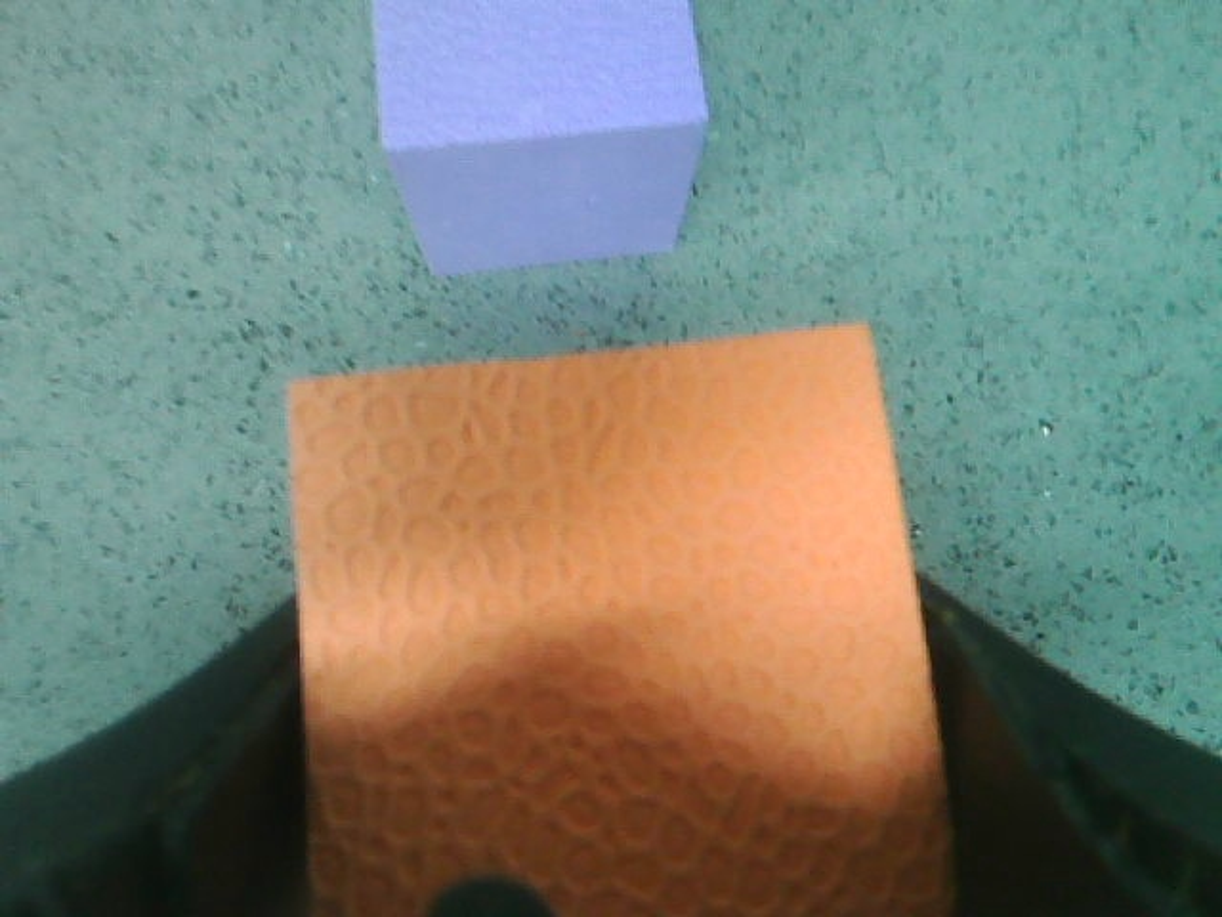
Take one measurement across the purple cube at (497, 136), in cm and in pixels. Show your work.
Real size ≈ 5.9 cm
Endpoints: (382, 136), (703, 136)
Apparent size = 703 − 382 = 321 px
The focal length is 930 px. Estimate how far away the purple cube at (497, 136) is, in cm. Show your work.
Distance = focal length × real size / apparent size = 930 × 5.9 / 321 = 17.1 cm
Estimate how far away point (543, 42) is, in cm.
17.6
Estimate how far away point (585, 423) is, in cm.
9.4
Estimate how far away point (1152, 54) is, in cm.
25.0
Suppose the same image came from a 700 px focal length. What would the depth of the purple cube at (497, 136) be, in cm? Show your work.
Distance = focal length × real size / apparent size = 700 × 5.9 / 321 = 12.9 cm
